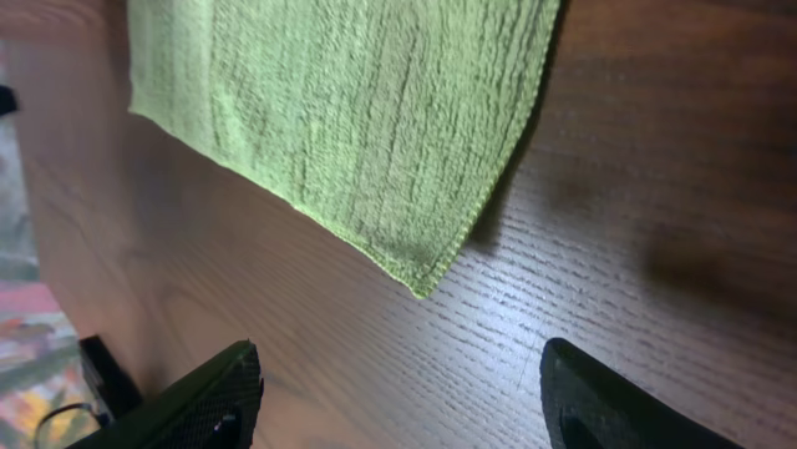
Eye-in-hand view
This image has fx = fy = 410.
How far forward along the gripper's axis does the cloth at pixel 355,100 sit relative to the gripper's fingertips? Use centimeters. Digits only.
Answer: 9.2
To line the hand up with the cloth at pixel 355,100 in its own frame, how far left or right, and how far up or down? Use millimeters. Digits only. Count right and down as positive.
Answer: [-16, -49]
